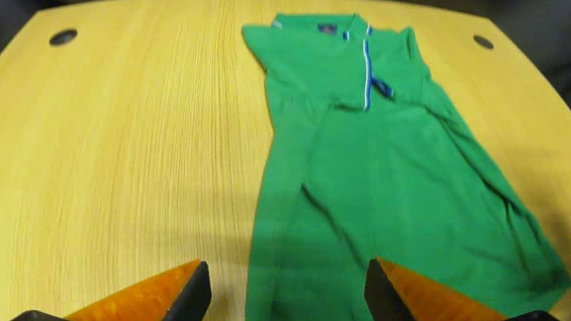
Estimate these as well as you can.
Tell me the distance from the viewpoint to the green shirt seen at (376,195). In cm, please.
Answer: 28.0 centimeters
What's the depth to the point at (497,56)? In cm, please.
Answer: 48.5 centimeters
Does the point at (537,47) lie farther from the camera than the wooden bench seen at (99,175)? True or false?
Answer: true
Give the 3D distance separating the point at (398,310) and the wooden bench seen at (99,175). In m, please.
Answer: 0.282 meters
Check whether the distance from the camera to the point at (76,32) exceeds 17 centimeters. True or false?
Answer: true
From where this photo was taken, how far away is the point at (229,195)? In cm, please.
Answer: 27.6 centimeters
